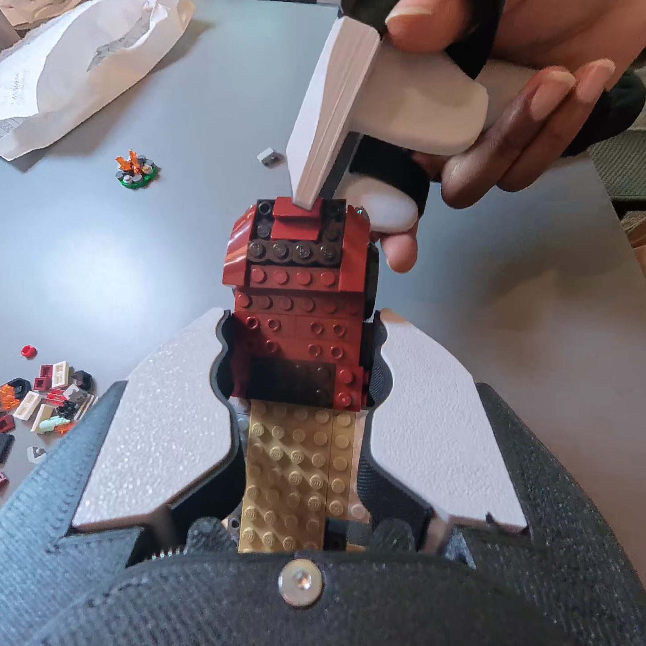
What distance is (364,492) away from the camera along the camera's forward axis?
7.6 cm

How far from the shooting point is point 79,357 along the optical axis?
221 millimetres

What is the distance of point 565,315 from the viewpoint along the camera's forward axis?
21.0 centimetres

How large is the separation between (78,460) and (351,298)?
8.6 centimetres

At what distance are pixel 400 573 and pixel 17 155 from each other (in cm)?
43.9

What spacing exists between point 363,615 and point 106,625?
3.3 cm

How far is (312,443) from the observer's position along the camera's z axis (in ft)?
0.404

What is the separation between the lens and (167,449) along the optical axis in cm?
7.1

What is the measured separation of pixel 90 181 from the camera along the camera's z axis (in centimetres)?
30.4

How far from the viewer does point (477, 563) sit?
0.183 feet

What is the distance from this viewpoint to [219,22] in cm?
41.7

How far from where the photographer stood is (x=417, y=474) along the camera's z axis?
0.069 metres

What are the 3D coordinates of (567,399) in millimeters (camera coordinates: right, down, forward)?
(122, 40, 188)

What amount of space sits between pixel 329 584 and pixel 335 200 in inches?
4.27

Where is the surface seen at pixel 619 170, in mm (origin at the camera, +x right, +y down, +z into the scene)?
(271, -139, 356)

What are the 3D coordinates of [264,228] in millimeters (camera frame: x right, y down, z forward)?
(-21, -32, 125)
